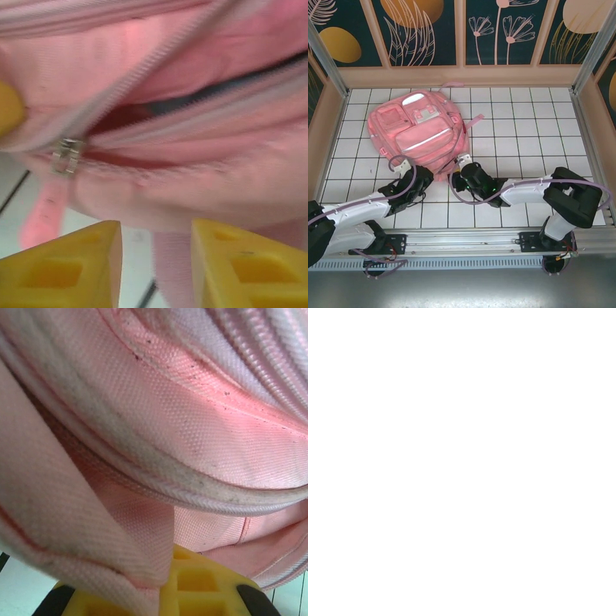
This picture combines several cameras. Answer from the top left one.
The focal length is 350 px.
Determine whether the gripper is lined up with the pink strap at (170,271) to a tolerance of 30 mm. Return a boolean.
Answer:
False
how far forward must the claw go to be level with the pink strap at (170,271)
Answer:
3.6 cm
